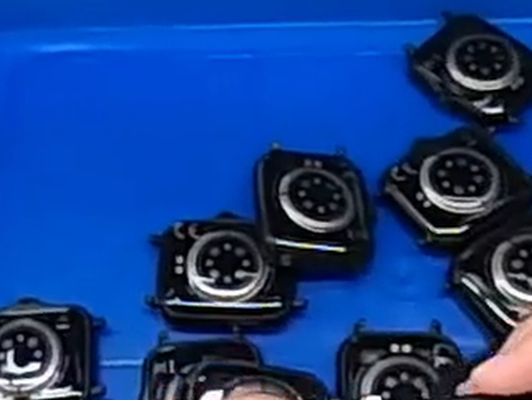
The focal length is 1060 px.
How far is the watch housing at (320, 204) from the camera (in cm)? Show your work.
Endpoints: (311, 152), (311, 277)
Actual size ≈ 4.0 cm
Size in the image = 277 − 152 = 125 px
Depth = focal length × actual size / size in the image = 1060 × 4.0 / 125 = 33.9 cm
